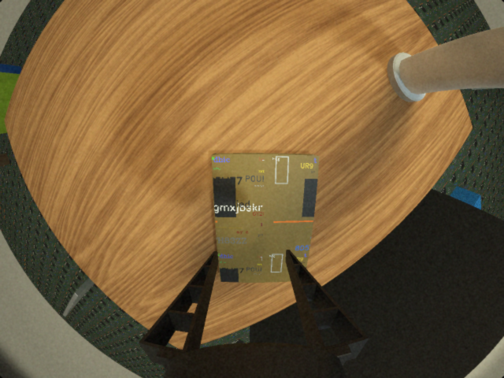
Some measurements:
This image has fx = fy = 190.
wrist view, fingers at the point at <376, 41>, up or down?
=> up
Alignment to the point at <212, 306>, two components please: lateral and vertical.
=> 81 millimeters left, then 221 millimeters down
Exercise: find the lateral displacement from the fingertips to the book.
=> 16 millimeters right
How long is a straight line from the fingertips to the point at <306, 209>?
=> 132 millimeters
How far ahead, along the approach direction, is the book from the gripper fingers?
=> 107 millimeters
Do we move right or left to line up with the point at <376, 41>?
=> right
